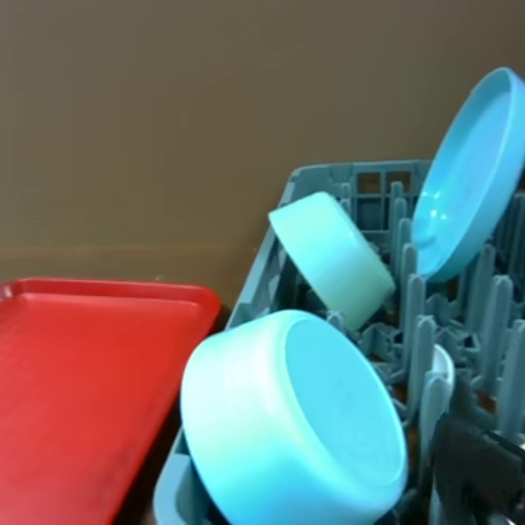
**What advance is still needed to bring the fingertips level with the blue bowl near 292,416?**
around 2.9 inches

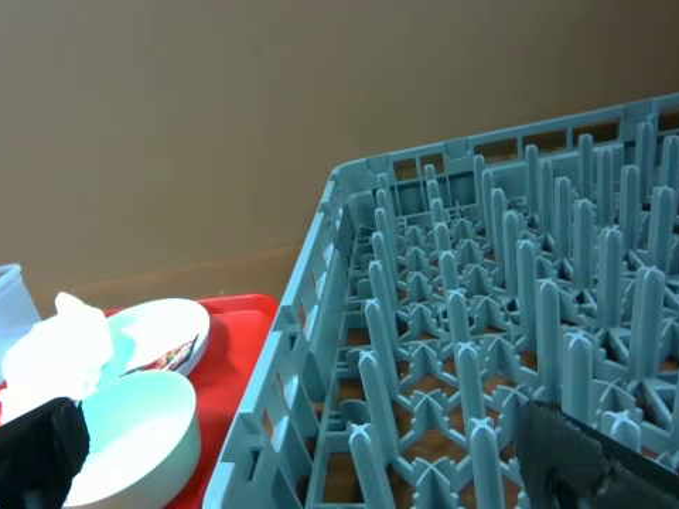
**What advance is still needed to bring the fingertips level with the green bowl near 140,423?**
around 8.0 inches

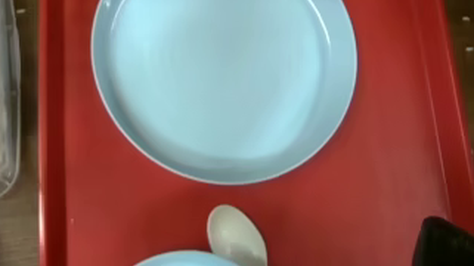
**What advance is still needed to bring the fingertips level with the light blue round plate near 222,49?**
around 9.8 inches

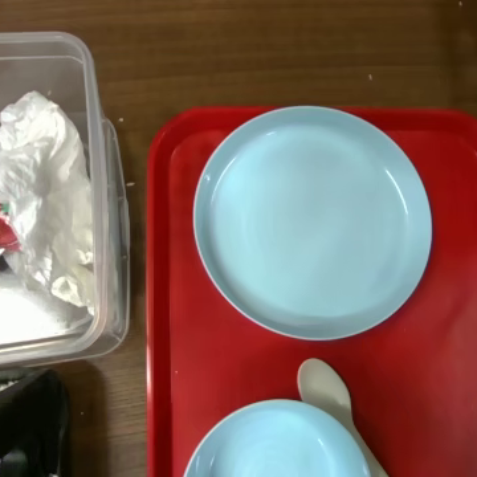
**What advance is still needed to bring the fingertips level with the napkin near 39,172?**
around 7.1 inches

